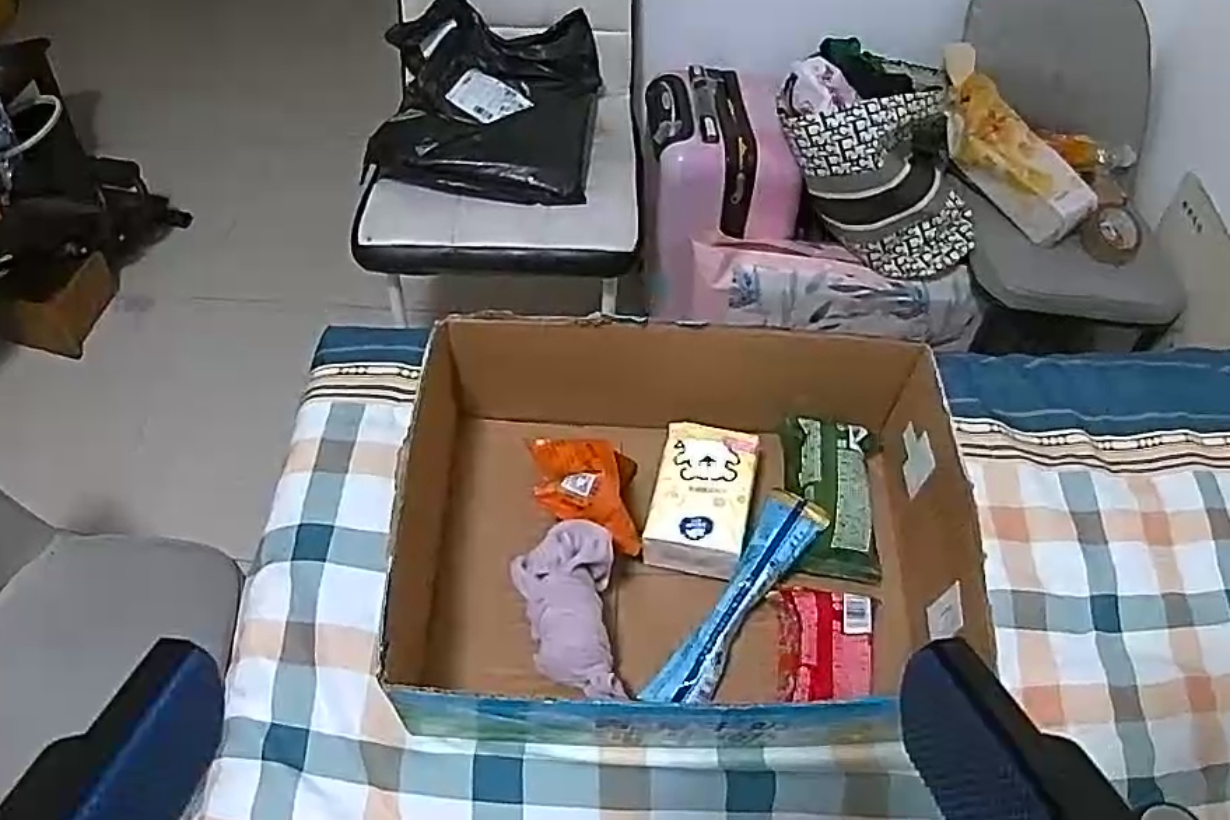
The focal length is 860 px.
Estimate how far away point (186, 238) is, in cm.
186.9
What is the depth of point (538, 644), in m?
0.518
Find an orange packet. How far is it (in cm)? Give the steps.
Pixel: (585, 477)
Edges: (538, 501), (623, 494)
Size in pixels = √((623 − 538)² + (501 − 494)²) = 85 px
Real size ≈ 5.3 cm
Distance from the camera = focal length × real size / size in pixels = 860 × 5.3 / 85 = 53.6 cm
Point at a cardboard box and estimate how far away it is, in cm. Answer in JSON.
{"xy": [56, 312], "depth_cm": 158.8}
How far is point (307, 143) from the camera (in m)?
2.079
